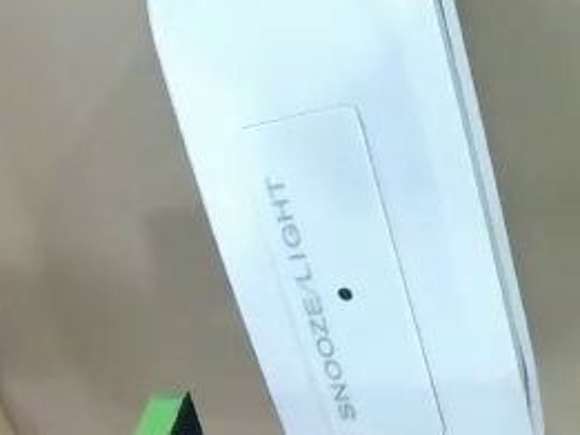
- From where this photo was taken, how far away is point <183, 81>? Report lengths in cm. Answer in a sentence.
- The z-distance from the camera to point <183, 81> is 13.3 cm.
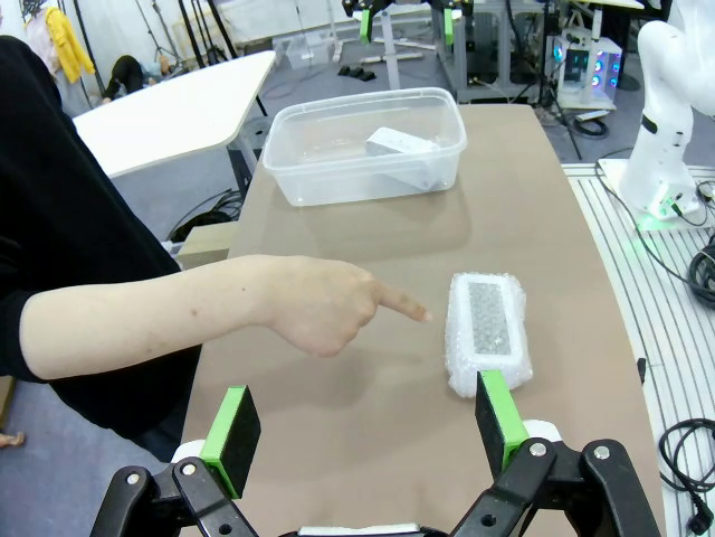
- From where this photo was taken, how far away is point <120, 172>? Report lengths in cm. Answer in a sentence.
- The z-distance from the camera to point <120, 172> is 94.9 cm.
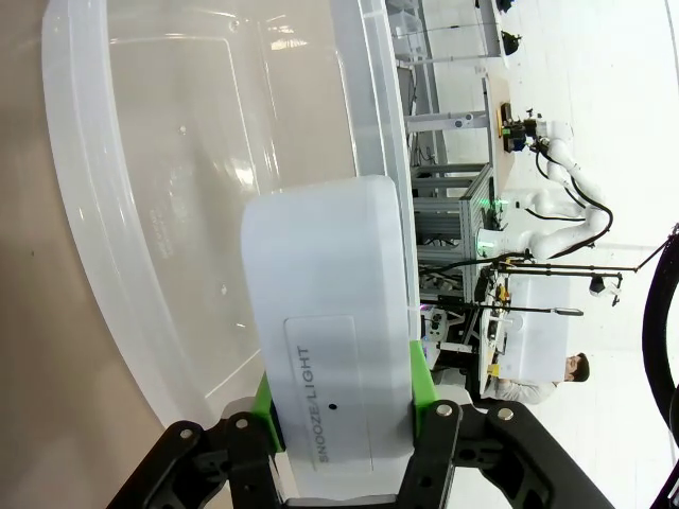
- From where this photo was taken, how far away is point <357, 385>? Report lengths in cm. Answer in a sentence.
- The z-distance from the camera to point <357, 385> is 10.9 cm.
